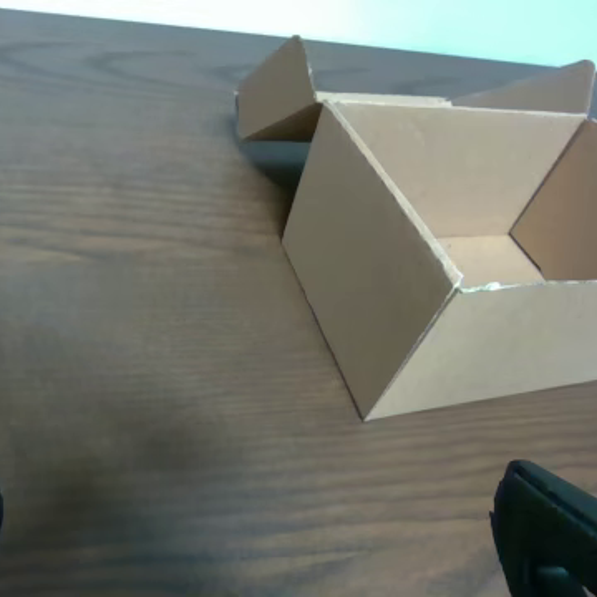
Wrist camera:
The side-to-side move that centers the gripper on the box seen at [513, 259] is twenty centimetres right.
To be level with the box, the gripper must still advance twenty-nine centimetres.
